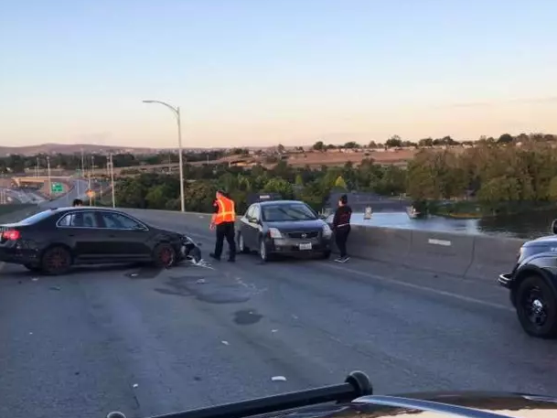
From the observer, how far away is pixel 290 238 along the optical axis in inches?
798

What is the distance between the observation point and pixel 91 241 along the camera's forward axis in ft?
62.4

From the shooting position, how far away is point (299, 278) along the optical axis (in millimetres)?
17087

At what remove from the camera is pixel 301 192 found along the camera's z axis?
5701cm

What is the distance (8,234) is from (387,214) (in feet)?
36.8

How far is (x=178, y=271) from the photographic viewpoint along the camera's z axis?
63.0ft

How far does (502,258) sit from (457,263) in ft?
5.84

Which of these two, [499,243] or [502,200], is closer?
[499,243]

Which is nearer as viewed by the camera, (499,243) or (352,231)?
(499,243)

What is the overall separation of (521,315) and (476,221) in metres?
8.95

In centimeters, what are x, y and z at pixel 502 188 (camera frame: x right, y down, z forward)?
(542, -48, 1966)

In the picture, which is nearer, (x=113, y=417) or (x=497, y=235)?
(x=113, y=417)

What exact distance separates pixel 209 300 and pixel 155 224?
3163 centimetres

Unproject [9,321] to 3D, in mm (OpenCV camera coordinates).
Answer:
(-4083, 1707, 12091)

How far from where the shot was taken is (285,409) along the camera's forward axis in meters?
3.72

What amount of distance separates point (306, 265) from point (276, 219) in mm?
1890

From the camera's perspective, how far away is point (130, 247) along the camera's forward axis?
19422 millimetres

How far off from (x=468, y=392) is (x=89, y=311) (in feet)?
32.5

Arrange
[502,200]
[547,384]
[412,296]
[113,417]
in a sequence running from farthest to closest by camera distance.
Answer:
[502,200] → [412,296] → [547,384] → [113,417]

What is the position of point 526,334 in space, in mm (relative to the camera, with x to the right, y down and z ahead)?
(3098, 1568, 10082)

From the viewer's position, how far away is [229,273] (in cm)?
1854

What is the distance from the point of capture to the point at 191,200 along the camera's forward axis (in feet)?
255

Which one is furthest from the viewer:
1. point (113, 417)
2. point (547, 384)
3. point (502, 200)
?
point (502, 200)
